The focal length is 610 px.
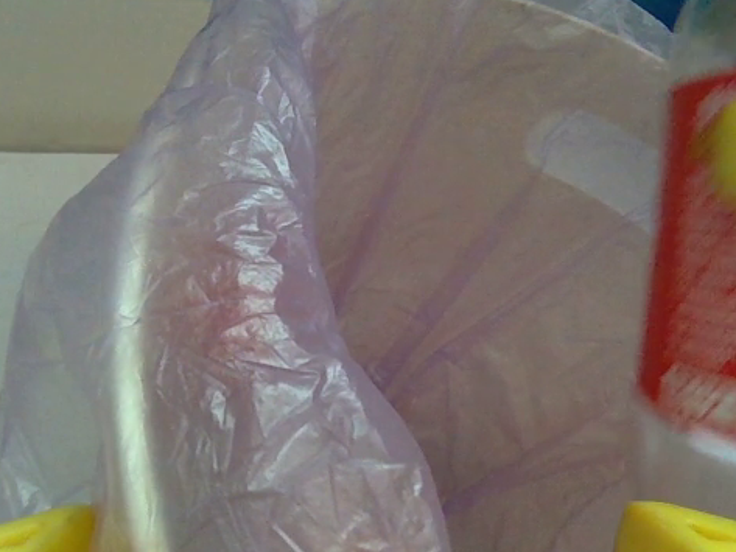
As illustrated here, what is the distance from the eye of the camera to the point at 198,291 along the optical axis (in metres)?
0.096

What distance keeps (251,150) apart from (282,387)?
0.049m

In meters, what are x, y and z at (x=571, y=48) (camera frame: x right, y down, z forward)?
(0.070, -0.078, 0.215)

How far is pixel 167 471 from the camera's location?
0.081m

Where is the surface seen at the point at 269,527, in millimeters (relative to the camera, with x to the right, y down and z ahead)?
(-13, 34, 80)

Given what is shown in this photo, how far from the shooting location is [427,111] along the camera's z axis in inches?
8.85

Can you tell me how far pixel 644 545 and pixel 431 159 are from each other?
7.04 inches

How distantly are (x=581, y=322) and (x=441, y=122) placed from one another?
0.371 feet

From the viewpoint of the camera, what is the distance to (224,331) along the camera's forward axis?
94mm

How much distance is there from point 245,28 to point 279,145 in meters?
0.032

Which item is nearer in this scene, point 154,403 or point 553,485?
point 154,403

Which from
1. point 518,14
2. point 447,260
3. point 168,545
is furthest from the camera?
point 447,260

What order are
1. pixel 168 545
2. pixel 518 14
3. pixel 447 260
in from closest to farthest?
pixel 168 545
pixel 518 14
pixel 447 260

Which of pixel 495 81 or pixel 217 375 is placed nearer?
pixel 217 375

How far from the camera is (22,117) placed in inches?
17.57

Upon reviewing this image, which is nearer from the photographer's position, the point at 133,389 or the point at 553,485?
the point at 133,389

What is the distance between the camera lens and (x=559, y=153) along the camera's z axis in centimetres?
24.5

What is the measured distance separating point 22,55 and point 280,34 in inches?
14.08

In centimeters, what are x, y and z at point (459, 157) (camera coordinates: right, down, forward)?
(3.6, -4.6, 24.6)

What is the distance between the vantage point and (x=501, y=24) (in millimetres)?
204

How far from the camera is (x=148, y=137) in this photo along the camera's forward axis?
0.362 feet

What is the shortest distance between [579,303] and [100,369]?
0.228 m

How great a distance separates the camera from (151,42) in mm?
444
